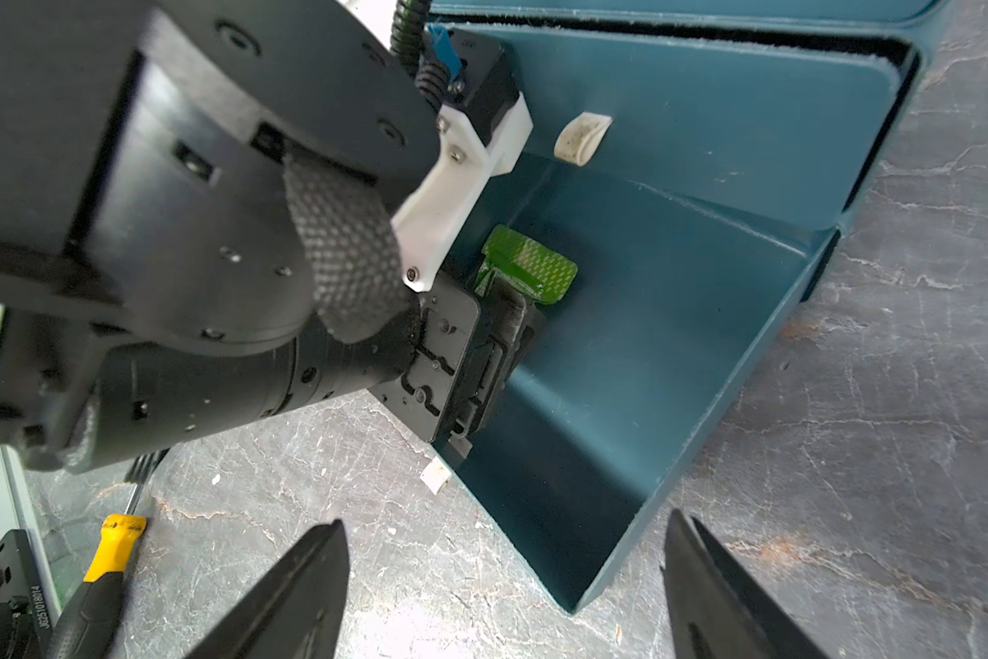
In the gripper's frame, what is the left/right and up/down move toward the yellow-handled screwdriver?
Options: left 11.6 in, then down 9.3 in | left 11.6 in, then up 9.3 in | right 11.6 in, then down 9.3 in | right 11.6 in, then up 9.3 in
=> left 11.6 in, then down 9.3 in
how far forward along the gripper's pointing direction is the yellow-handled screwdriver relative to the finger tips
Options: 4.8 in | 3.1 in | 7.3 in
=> 4.8 in
